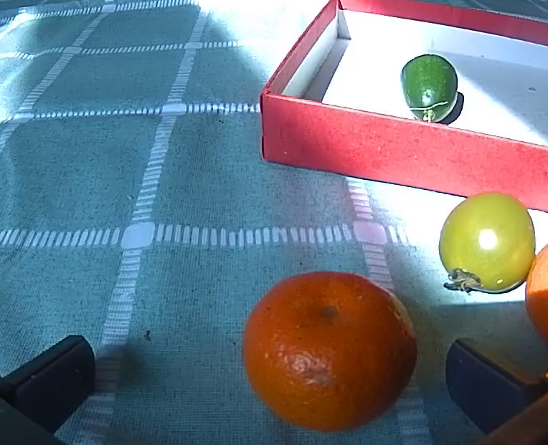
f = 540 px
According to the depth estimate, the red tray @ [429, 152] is 213 mm from the camera.
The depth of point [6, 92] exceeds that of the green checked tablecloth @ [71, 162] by 66 mm.
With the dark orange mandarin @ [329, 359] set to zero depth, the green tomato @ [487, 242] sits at 40 mm.
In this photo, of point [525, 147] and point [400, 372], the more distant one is point [525, 147].
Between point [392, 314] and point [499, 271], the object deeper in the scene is point [499, 271].
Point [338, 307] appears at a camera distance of 133 mm.
